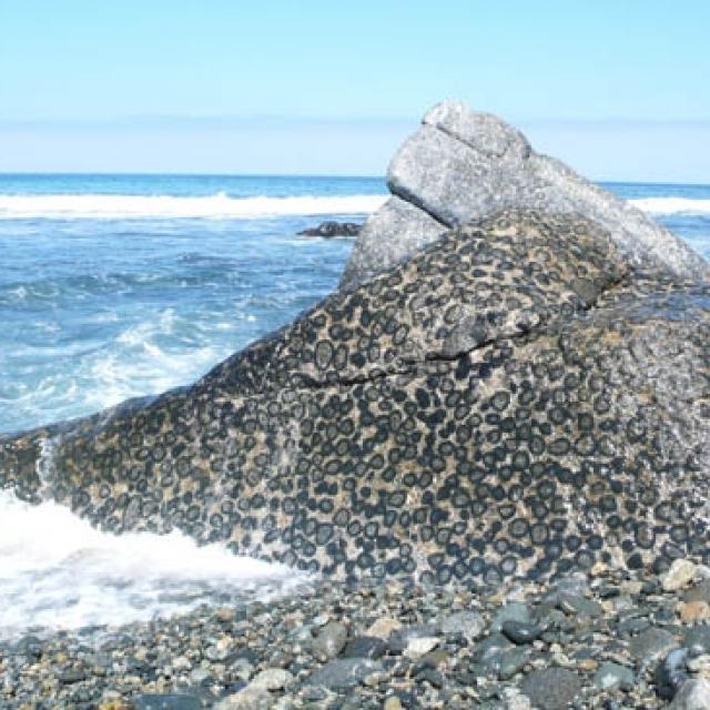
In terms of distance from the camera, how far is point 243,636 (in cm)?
493

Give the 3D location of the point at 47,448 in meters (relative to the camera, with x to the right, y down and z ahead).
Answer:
(-1.86, 0.57, 7.10)

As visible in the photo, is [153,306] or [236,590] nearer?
[236,590]

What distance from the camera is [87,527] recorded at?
6.62 m

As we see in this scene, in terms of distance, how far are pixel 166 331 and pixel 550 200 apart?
598 cm

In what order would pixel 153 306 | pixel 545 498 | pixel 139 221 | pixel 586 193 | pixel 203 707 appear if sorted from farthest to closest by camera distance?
pixel 139 221
pixel 153 306
pixel 586 193
pixel 545 498
pixel 203 707

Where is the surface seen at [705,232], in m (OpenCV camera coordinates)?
(10.67, -3.74, 35.75)

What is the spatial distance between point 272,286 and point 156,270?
3549 mm

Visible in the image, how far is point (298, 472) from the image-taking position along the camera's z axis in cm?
614

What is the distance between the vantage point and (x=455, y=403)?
19.5 ft

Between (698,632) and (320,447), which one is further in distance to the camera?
(320,447)

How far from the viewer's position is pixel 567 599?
4797mm

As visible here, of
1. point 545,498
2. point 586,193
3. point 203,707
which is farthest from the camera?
point 586,193

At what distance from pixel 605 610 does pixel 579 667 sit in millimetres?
655

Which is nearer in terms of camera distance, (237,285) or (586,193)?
(586,193)

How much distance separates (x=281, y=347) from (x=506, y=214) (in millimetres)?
1514

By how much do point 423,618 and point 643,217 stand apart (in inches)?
217

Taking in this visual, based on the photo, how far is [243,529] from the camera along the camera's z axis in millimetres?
6137

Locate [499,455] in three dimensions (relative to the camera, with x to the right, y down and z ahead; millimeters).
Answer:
(711, 493, 5758)

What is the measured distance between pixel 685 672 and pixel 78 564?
3442mm

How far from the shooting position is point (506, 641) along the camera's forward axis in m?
4.45

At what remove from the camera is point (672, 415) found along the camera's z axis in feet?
18.3

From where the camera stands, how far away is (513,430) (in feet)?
19.0
